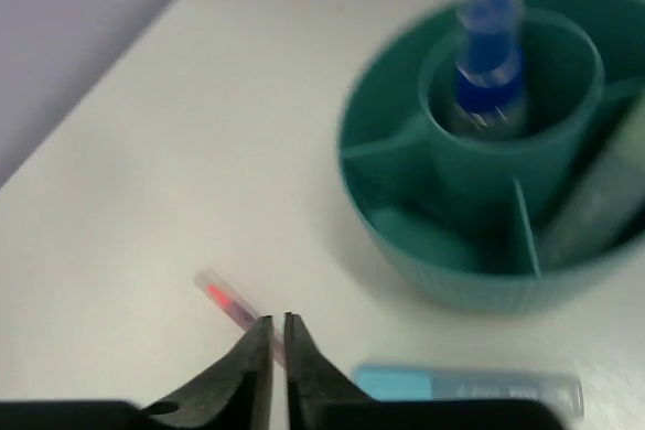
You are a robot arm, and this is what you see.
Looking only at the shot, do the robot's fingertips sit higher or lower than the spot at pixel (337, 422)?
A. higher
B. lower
A
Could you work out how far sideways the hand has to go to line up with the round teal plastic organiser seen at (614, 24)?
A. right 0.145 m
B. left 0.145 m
A
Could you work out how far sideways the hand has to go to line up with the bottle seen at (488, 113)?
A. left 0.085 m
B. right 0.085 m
B
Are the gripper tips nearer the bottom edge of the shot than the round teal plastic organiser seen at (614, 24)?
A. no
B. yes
B
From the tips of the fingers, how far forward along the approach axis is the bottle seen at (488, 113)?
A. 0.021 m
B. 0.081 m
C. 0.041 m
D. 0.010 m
B
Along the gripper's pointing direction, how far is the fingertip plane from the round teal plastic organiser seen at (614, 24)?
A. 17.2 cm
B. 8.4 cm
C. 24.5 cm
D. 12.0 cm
D
